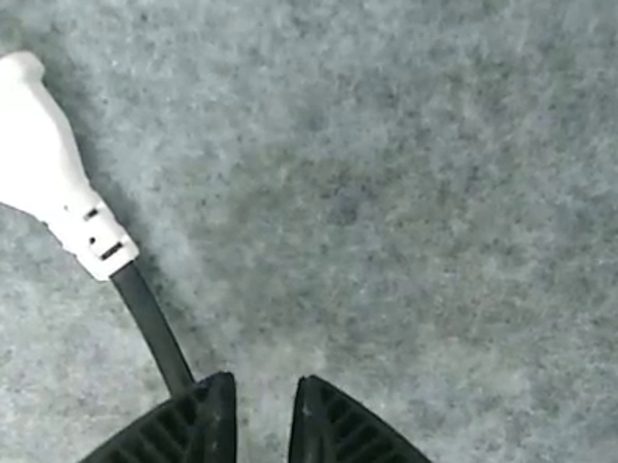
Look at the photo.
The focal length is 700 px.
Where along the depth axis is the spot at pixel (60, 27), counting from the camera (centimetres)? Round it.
13 centimetres

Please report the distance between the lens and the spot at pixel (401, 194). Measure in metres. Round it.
0.13 metres

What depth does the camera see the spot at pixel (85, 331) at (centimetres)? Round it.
13 centimetres

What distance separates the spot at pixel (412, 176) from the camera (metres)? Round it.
0.13 metres

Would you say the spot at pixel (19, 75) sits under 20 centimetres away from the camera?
yes

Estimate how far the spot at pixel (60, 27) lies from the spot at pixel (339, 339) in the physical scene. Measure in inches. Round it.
3 inches

